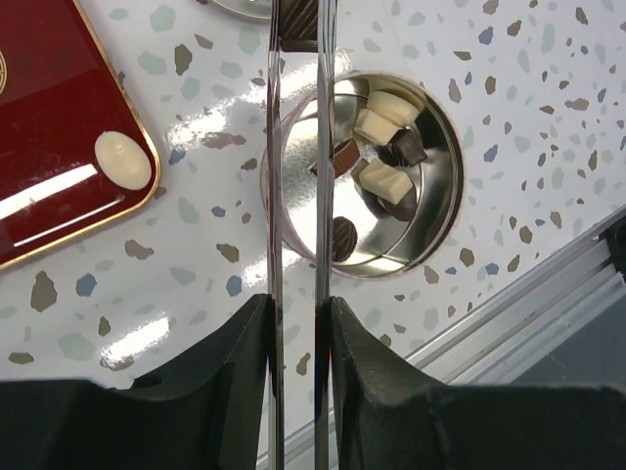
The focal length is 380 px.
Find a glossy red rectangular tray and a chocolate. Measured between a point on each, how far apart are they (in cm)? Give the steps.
Glossy red rectangular tray: pixel (62, 95), depth ≈ 24.1 cm
Chocolate: pixel (344, 230), depth ≈ 28.8 cm
Difference across the image ≈ 20.3 cm
Depth difference = 28.8 - 24.1 = 4.7 cm
Total distance = sqrt(difference across the image^2 + depth difference^2) = sqrt(20.3^2 + 4.7^2) = 20.8 cm
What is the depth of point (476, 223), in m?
0.35
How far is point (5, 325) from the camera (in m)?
0.25
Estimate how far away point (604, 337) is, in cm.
41.0
